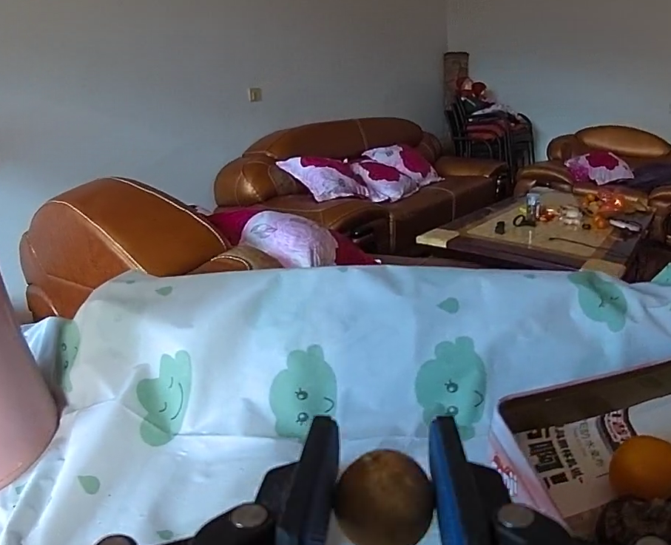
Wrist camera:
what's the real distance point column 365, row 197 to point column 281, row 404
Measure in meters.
2.25 m
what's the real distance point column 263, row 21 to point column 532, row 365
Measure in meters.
3.02 m
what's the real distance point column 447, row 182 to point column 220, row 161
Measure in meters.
1.56 m
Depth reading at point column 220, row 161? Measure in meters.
2.65 m
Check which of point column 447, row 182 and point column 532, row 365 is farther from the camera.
Point column 447, row 182
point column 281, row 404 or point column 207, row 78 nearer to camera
Point column 281, row 404
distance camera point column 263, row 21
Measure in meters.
2.65 m
